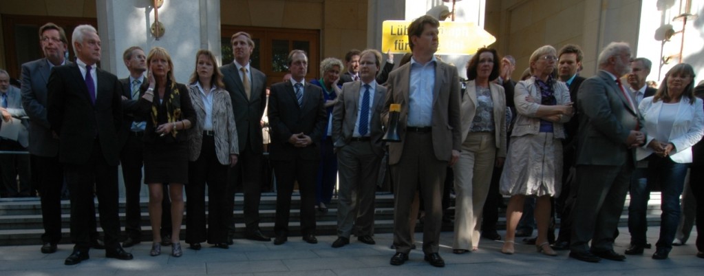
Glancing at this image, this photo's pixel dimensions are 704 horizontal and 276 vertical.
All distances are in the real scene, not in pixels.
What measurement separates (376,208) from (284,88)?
6.99 feet

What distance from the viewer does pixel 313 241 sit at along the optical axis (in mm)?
4754

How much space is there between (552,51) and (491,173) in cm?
132

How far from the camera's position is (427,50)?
387 centimetres

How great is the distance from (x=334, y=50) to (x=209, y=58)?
644 cm

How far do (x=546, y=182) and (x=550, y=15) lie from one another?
7799 mm

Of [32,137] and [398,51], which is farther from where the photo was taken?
[398,51]

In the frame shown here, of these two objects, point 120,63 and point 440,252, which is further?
point 120,63

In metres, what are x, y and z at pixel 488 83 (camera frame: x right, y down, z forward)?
(1.36, -0.54, 4.36)

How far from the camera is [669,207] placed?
14.2ft

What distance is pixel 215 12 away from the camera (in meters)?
6.43

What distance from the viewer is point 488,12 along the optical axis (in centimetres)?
1202

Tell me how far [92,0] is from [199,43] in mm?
4852

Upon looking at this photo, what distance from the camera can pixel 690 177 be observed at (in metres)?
4.52

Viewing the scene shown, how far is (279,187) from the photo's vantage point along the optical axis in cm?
471

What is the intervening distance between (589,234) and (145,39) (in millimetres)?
6002

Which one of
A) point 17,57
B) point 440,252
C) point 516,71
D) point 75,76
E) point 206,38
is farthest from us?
point 516,71

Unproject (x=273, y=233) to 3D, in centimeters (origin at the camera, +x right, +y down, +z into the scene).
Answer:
(-93, 113, 516)

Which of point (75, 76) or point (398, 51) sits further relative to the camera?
point (398, 51)

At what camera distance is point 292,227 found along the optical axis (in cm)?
516

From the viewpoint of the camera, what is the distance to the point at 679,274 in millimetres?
3791

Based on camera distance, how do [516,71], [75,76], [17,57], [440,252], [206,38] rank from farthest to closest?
[516,71] → [17,57] → [206,38] → [440,252] → [75,76]

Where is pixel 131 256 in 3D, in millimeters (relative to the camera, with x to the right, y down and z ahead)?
(-2000, 1075, 3963)
